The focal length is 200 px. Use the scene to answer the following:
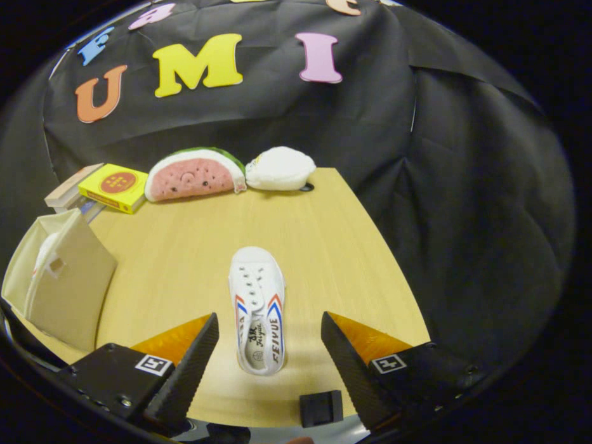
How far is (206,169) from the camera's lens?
0.486m

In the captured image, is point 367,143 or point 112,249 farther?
point 367,143

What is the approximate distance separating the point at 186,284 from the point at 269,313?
0.167 m

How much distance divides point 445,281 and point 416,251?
8.48 inches

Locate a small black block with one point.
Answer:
[320,408]

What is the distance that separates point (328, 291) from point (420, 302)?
657mm

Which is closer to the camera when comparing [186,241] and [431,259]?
[186,241]

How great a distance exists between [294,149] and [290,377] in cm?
82.4

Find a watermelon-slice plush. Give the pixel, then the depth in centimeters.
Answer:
(195, 174), 47.7 centimeters

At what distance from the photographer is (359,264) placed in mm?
350

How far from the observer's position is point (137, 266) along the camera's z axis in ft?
1.033

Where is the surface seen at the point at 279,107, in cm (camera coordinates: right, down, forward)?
(-5.0, -50.2, 66.4)

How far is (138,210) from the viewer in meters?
0.464

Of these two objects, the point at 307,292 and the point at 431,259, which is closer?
the point at 307,292

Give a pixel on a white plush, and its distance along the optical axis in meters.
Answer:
[280, 168], 0.509 meters

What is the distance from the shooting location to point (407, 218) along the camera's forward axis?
81.9 cm

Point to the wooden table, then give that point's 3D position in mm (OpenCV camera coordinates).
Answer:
[327,248], at (60, 58, 384)

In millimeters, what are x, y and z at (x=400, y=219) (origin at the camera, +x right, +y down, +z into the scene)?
(485, -14, 865)

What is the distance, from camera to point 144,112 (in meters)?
0.540

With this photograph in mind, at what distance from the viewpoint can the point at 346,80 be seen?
602mm

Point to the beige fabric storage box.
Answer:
(66, 283)

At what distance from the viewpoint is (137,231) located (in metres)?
0.397

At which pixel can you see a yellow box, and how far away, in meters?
[113,186], 0.443 meters
